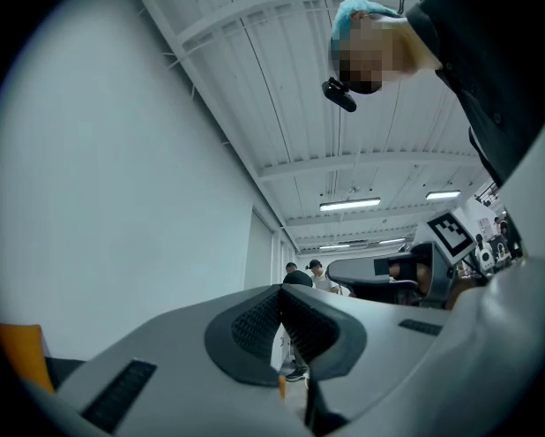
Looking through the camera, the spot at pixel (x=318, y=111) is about 118 centimeters away.
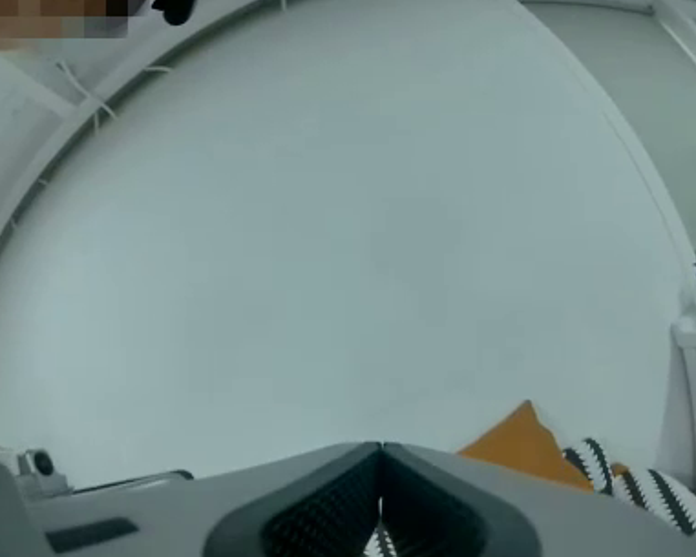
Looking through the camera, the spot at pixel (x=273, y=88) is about 92 centimeters away.
